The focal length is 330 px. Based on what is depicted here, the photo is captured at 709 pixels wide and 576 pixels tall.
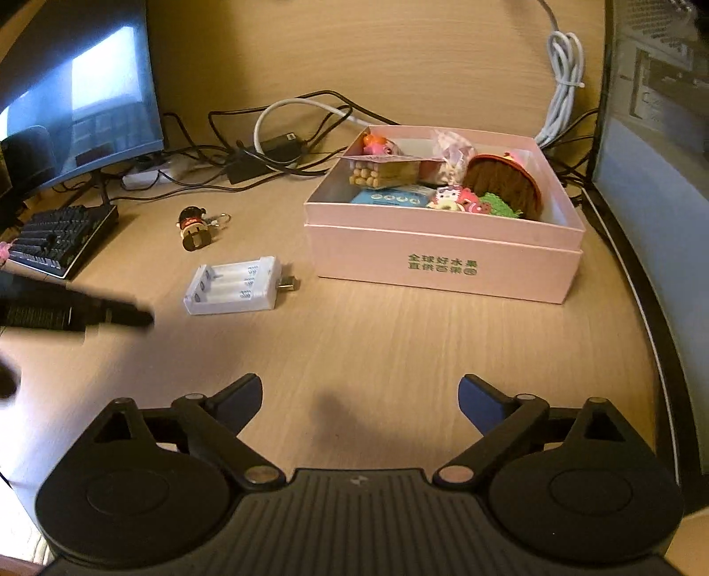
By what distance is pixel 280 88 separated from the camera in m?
0.398

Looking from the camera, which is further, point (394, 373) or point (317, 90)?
point (317, 90)

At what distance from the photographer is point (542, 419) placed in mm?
77

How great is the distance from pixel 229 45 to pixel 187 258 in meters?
0.339

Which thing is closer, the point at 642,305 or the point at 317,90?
the point at 642,305

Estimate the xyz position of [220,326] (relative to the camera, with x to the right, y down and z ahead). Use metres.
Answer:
(-0.111, 0.019, 0.243)

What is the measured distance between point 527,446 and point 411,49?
0.432 metres

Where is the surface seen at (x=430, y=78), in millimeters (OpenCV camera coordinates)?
(86, -284, 344)

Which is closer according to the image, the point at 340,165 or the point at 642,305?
the point at 642,305

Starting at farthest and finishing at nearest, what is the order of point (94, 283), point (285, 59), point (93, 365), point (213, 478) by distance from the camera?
point (285, 59) → point (94, 283) → point (93, 365) → point (213, 478)

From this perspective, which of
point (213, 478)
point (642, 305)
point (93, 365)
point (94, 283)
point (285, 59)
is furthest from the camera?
point (285, 59)

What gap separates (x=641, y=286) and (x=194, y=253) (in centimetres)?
42.1

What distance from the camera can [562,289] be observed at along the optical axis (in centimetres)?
21.3

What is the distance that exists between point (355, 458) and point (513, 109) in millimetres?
423

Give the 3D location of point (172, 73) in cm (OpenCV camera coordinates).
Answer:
(-32.4, -39.0, 39.2)

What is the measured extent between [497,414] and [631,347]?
0.616ft

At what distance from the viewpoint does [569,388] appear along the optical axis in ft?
0.583

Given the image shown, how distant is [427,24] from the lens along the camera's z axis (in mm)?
290

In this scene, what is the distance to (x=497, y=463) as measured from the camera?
6.0cm

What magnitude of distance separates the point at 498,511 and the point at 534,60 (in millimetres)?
448

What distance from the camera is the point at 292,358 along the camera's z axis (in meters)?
0.217

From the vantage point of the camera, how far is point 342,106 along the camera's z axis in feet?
1.281

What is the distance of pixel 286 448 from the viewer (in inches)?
6.79
